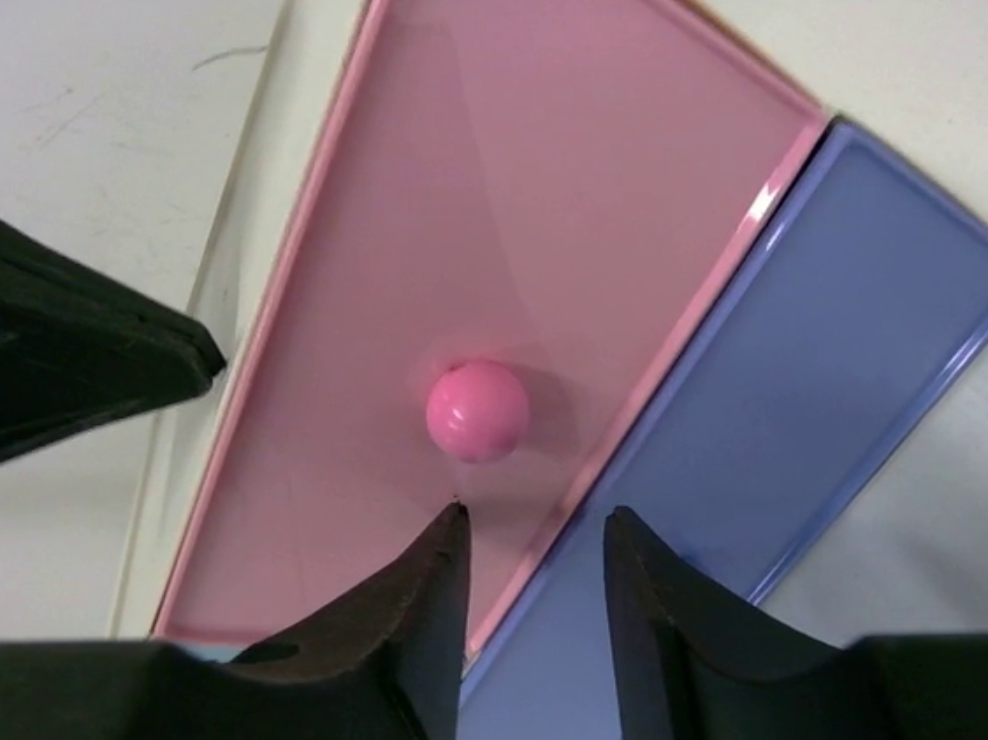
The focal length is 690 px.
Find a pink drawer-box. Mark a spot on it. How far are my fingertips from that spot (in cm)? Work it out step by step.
Where the fingertips would meet: at (537, 520), depth ≈ 14.9 cm
Pink drawer-box: at (551, 169), depth ≈ 11.2 cm
Ahead = object depth - fingertip depth = 11.2 - 14.9 = -3.7 cm
Right of the fingertips ≈ 0.3 cm
Down from the fingertips ≈ -6.2 cm
Straight-line distance = √(ahead² + right² + down²) = √((-3.7)² + 0.3² + (-6.2)²) = 7.2 cm
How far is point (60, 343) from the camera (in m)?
0.142
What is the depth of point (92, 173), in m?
0.407
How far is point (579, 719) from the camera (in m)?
0.216
